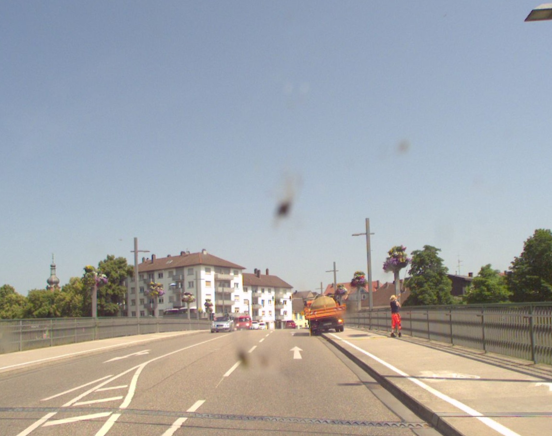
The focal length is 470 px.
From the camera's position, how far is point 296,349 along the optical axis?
17438mm

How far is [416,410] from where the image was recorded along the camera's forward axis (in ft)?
21.4

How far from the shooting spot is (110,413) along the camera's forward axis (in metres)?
6.53

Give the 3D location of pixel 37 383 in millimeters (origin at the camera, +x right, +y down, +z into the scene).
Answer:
(-5633, 3832, 10368)

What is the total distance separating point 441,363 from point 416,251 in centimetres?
6695

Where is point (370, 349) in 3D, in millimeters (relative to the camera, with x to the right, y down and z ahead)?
(3126, 4283, 15144)

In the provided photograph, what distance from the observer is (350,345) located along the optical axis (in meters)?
16.9

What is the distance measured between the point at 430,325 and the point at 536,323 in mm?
7258

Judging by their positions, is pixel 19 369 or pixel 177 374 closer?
pixel 177 374

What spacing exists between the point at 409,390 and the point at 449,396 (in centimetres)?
76

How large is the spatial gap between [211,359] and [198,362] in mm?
1024

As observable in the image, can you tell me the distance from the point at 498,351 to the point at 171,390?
7983mm

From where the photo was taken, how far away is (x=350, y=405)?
287 inches

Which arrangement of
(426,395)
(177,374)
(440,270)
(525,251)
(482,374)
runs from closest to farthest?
(426,395)
(482,374)
(177,374)
(440,270)
(525,251)

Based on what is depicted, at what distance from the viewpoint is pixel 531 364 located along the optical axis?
9901 millimetres

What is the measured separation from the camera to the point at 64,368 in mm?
13311

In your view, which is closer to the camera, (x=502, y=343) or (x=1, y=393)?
(x=1, y=393)

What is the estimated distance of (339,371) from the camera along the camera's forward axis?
10997 millimetres

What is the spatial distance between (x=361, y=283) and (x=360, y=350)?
19.0 metres

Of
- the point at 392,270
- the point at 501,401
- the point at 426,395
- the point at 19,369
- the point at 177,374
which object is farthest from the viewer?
the point at 392,270

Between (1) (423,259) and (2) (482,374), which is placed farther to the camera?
(1) (423,259)

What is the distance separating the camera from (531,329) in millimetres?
9887

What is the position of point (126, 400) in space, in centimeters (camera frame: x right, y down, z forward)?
(-258, 309, 759)
